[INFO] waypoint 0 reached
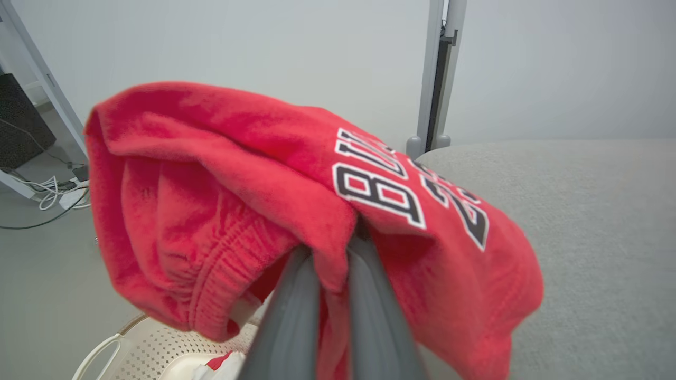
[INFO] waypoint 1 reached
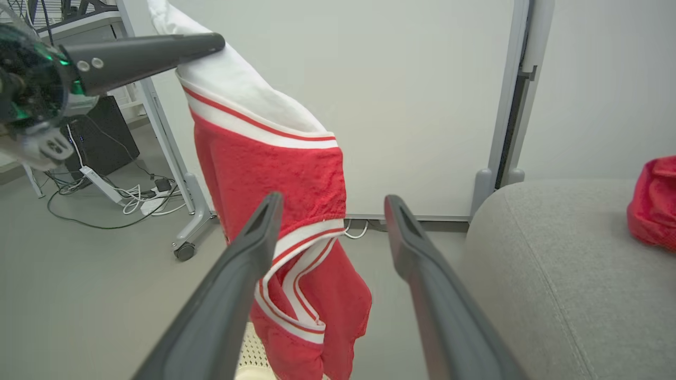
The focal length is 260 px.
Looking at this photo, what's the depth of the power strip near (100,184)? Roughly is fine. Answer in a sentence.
It's about 1.11 meters away.
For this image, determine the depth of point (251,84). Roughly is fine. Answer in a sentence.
That's 0.16 meters.
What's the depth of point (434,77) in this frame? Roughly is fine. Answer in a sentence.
The camera is 0.61 meters from point (434,77).
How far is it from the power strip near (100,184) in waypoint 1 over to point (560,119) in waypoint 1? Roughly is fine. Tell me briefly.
1.67 meters
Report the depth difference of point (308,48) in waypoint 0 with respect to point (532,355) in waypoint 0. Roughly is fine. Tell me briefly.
0.40 meters more distance.
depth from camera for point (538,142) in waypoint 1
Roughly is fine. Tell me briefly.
Roughly 0.64 meters.
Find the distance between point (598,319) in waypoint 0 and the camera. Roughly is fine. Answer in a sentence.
It's roughly 0.19 meters from the lens.
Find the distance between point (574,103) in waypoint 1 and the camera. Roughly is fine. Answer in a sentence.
It's roughly 0.57 meters from the lens.
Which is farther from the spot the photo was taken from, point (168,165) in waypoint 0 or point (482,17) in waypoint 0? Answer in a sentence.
Point (482,17) in waypoint 0 is further.
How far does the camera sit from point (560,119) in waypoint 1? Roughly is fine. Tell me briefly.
Around 0.60 meters.
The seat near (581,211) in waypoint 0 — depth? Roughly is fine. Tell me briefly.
Around 0.27 meters.
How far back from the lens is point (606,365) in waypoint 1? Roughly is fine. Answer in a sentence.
I'd estimate 0.19 meters.
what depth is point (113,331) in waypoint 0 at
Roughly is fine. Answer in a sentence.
That's 0.58 meters.
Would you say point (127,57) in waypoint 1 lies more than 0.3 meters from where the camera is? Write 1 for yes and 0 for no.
0
